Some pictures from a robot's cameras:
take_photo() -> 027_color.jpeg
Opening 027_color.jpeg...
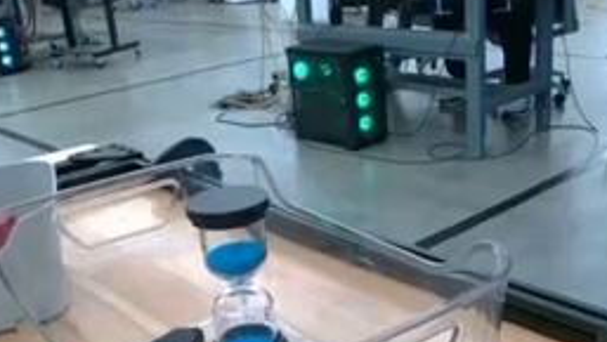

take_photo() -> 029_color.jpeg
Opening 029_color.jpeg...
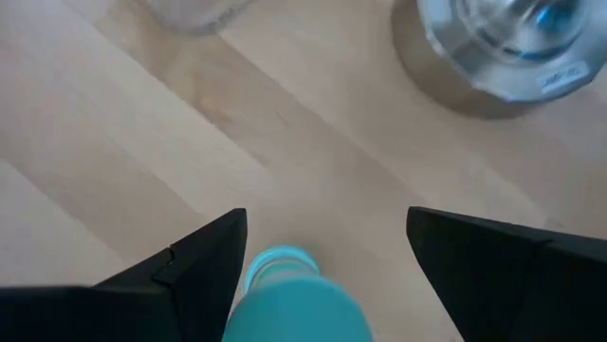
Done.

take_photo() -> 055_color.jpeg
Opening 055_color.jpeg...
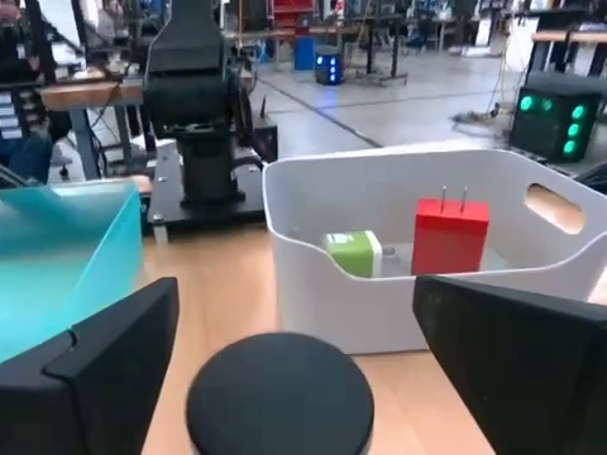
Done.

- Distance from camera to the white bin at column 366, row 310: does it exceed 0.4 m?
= no
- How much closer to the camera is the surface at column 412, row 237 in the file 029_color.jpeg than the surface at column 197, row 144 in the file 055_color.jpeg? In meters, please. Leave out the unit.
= 0.27
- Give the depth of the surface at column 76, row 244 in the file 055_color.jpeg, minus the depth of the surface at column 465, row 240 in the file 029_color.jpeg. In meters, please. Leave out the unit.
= 0.28
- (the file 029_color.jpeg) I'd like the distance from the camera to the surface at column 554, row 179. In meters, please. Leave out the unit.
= 0.20
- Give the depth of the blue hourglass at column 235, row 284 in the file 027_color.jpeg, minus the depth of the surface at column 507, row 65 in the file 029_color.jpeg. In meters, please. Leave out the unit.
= 0.27
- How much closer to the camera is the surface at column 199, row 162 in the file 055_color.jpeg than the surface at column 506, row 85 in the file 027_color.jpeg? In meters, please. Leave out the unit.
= 3.18
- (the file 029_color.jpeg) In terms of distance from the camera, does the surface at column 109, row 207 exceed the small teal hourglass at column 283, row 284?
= yes
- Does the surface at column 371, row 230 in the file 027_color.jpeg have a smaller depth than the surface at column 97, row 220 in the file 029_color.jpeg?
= no
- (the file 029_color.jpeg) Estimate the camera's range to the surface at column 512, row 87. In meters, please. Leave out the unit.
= 0.17
